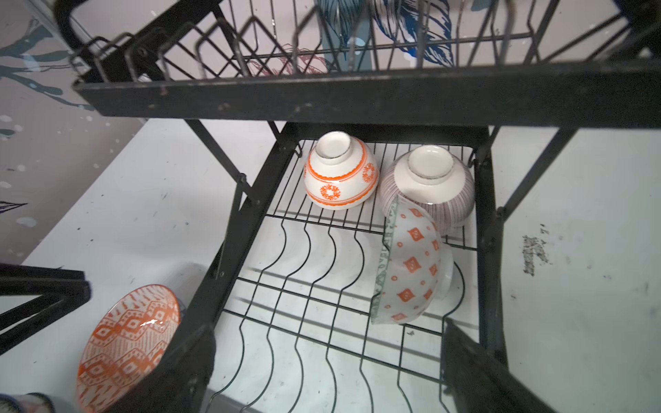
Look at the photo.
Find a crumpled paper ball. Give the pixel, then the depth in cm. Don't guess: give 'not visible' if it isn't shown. not visible
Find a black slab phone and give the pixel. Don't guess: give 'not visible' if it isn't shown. not visible
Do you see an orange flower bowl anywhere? yes
